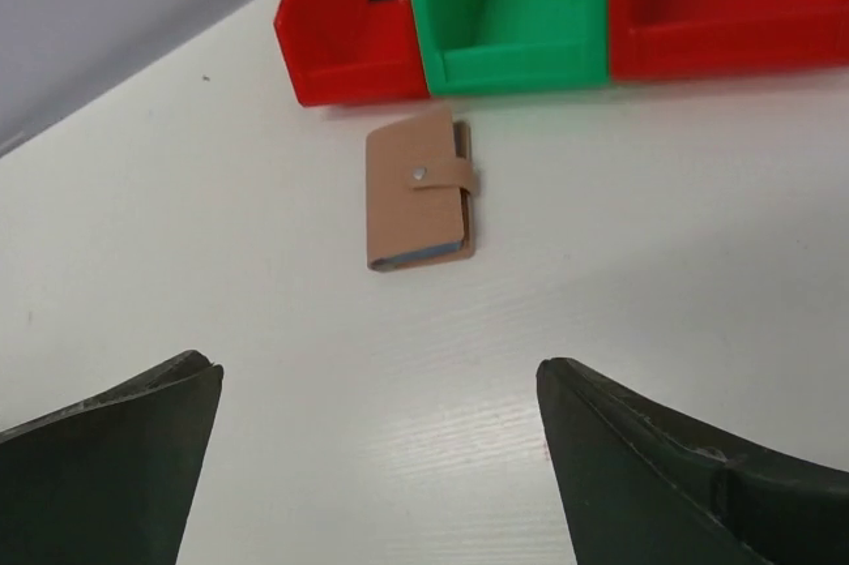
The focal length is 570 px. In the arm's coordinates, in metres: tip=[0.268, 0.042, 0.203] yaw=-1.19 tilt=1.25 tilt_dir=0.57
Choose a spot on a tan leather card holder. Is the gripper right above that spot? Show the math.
Tan leather card holder: at (422, 180)
Going straight down, the gripper lands at: (559, 421)
Error right in the picture ~ -0.071 m
Error up in the picture ~ 0.160 m
Picture right, in the arm's axes = (cos(yaw), sin(yaw)) = (cos(-1.19), sin(-1.19)) = (0.372, -0.928)
Picture up, in the arm's axes = (-sin(yaw), cos(yaw)) = (0.928, 0.372)
Move = error right * picture right + error up * picture up = -0.071 * (0.372, -0.928) + 0.160 * (0.928, 0.372) = (0.122, 0.125) m
New position = tip + move = (0.268, 0.042) + (0.122, 0.125) = (0.390, 0.167) m
Distance to move = sqrt(0.122**2 + 0.125**2) = 0.175 m
Lined up (within 0.02 m)? 0.175 >= 0.02, so no
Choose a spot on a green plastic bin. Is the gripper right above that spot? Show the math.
Green plastic bin: at (510, 30)
Going straight down, the gripper lands at: (559, 421)
Error right in the picture ~ -0.009 m
Error up in the picture ~ 0.279 m
Picture right, in the arm's axes = (cos(yaw), sin(yaw)) = (cos(-1.19), sin(-1.19)) = (0.372, -0.928)
Picture up, in the arm's axes = (-sin(yaw), cos(yaw)) = (0.928, 0.372)
Move = error right * picture right + error up * picture up = -0.009 * (0.372, -0.928) + 0.279 * (0.928, 0.372) = (0.256, 0.112) m
New position = tip + move = (0.268, 0.042) + (0.256, 0.112) = (0.524, 0.154) m
Distance to move = sqrt(0.256**2 + 0.112**2) = 0.279 m
Lined up (within 0.02 m)? 0.279 >= 0.02, so no
